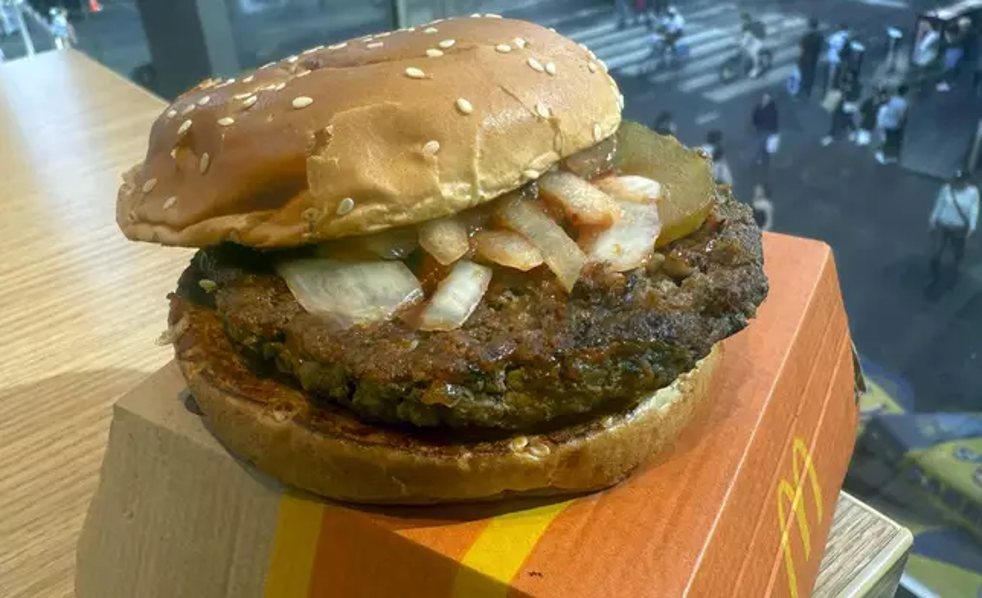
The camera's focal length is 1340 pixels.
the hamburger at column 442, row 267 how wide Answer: 11.8 centimeters.
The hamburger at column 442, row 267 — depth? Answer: 24.7 centimeters.
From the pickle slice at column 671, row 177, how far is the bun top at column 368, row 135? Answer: 6.5 centimeters.
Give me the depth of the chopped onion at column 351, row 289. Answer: 24.3 centimeters.
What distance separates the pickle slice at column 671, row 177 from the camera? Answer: 26.9 centimeters.
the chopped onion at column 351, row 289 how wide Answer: 1.2 centimeters.
